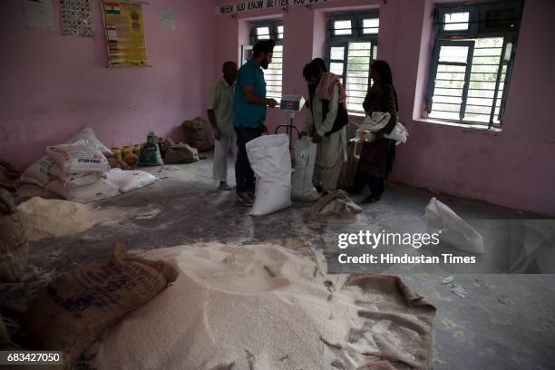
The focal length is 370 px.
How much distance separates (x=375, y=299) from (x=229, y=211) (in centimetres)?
188

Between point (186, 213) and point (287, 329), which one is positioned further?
point (186, 213)

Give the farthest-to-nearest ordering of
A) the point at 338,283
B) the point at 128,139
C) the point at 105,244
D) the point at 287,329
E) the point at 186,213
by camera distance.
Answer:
1. the point at 128,139
2. the point at 186,213
3. the point at 105,244
4. the point at 338,283
5. the point at 287,329

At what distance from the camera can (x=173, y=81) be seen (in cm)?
611

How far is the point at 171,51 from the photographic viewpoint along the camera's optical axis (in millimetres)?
5977

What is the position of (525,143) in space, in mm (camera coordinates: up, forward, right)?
(410, 3713, 2467)

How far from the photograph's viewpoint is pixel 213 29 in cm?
651

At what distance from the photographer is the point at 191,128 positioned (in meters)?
6.29

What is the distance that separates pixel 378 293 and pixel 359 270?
38cm

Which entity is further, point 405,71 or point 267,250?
point 405,71

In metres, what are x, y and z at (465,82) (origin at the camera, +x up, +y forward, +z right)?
(1.13, 4.14, 2.09)

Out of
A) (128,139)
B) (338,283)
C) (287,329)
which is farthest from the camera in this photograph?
(128,139)

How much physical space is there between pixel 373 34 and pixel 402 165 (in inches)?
66.6

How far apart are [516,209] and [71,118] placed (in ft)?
18.1

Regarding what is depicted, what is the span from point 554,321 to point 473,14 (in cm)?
318

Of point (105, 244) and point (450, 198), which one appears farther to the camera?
point (450, 198)

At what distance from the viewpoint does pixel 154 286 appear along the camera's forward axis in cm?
195

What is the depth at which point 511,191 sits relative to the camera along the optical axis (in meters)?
3.87

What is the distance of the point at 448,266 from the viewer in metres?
2.76

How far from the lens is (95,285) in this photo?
6.11 feet

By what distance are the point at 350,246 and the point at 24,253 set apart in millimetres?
2344

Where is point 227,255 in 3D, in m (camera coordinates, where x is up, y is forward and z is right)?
(-0.48, 2.56, -0.35)

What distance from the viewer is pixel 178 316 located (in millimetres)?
1785
